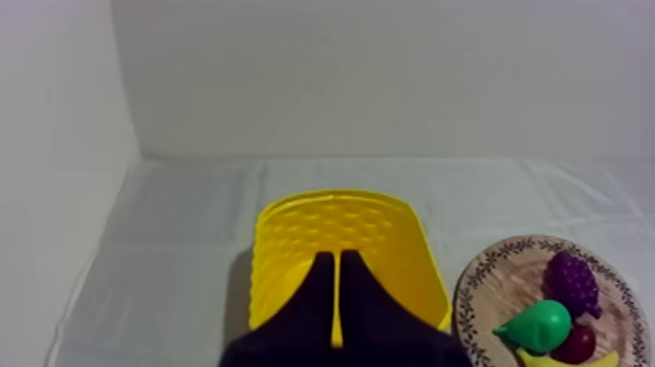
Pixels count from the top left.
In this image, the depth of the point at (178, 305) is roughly 17.8 in.
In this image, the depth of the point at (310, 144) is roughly 27.9 in.
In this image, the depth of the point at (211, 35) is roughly 22.8 in.
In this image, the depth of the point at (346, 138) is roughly 27.6 in.
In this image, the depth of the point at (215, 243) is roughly 21.4 in.
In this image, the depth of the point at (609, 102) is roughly 26.1 in.
